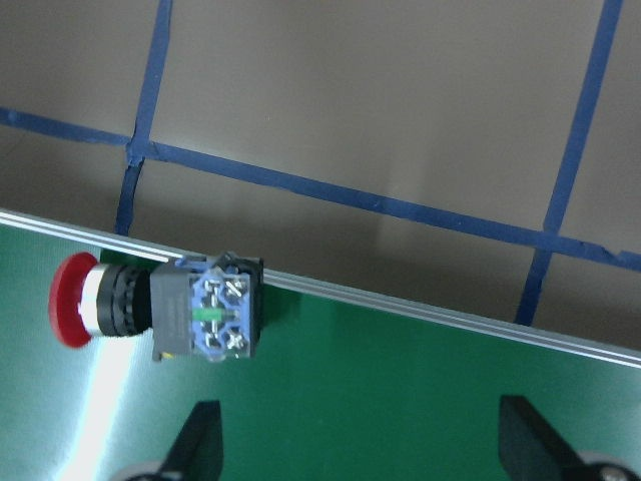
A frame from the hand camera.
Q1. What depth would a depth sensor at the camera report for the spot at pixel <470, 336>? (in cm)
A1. around 20.7 cm

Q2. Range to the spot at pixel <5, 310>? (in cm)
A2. around 21.7 cm

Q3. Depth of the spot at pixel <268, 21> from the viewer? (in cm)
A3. around 26.5 cm

